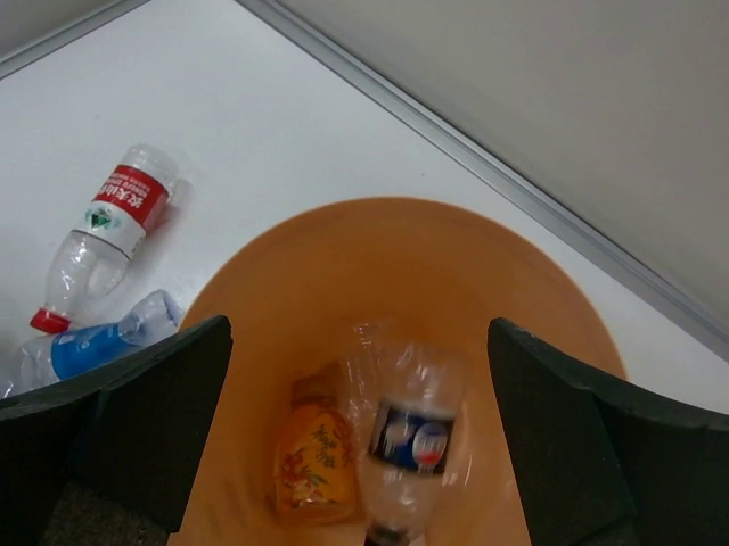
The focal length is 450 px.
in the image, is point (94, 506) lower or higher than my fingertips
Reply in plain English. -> Point (94, 506) is lower in the image.
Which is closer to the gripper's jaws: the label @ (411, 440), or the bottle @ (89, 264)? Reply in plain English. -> The label is closer.
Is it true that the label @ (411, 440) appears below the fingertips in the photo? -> Yes.
